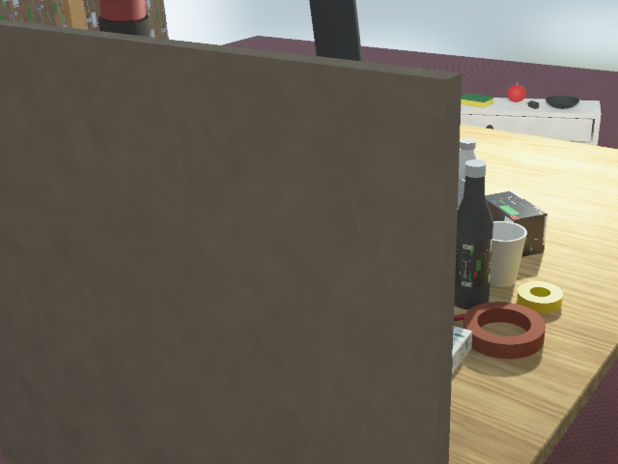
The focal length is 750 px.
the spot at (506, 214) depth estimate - 130 centimetres
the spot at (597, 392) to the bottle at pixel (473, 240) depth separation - 97 centimetres
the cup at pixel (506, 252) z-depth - 118 centimetres
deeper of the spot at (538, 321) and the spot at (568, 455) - The spot at (568, 455)
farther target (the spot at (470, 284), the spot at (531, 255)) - The spot at (531, 255)
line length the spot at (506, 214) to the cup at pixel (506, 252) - 13 centimetres
